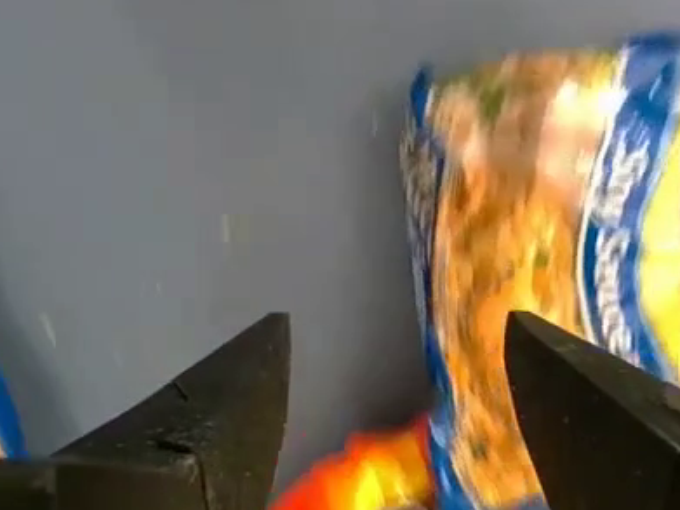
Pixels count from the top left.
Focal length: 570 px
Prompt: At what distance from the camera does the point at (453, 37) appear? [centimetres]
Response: 18 centimetres

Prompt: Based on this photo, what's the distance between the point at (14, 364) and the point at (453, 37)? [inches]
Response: 7 inches

